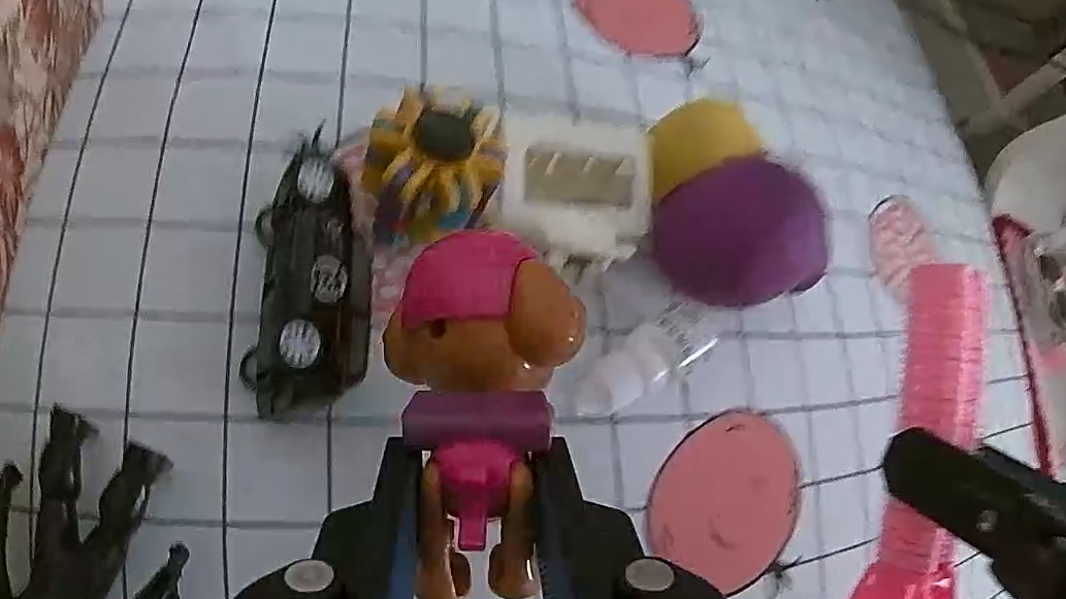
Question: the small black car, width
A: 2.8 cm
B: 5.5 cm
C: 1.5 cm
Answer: A: 2.8 cm

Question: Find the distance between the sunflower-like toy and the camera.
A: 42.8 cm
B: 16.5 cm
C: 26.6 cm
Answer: B: 16.5 cm

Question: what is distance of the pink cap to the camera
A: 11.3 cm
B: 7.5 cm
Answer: A: 11.3 cm

